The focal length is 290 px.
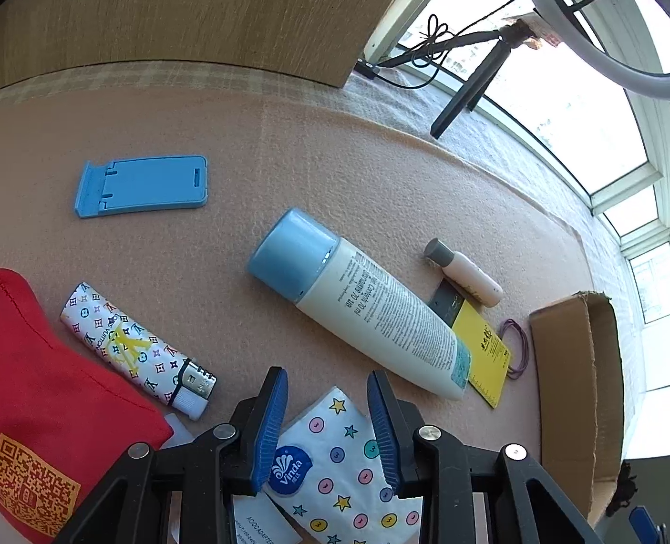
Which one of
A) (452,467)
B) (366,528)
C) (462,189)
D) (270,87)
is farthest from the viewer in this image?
(462,189)

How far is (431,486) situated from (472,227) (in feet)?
0.771

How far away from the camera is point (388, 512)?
87 millimetres

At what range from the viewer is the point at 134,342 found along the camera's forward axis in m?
0.100

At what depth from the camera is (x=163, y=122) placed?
0.512 feet

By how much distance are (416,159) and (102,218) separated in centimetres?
24.6

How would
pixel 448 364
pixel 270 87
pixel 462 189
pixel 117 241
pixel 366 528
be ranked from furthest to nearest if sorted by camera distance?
pixel 462 189 > pixel 270 87 > pixel 448 364 > pixel 117 241 > pixel 366 528

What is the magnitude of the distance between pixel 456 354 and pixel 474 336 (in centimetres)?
5.1

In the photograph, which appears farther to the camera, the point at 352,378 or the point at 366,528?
the point at 352,378

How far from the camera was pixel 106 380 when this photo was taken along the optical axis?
81mm

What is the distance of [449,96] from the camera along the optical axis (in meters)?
0.383

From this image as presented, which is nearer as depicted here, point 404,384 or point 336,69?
point 404,384

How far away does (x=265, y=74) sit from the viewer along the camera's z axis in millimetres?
218

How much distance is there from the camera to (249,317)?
0.447 feet

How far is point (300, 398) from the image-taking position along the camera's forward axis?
13.1cm

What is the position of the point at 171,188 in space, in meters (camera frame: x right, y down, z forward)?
(-0.088, -0.048, 0.138)

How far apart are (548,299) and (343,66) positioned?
333mm

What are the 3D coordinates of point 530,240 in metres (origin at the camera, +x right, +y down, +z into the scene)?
(0.241, -0.044, 0.304)

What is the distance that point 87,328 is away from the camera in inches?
3.59

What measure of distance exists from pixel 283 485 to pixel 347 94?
0.306 m

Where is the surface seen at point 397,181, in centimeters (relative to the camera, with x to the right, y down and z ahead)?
(5.0, -7.2, 22.1)

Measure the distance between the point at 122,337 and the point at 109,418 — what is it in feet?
0.122

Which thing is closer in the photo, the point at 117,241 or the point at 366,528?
the point at 366,528
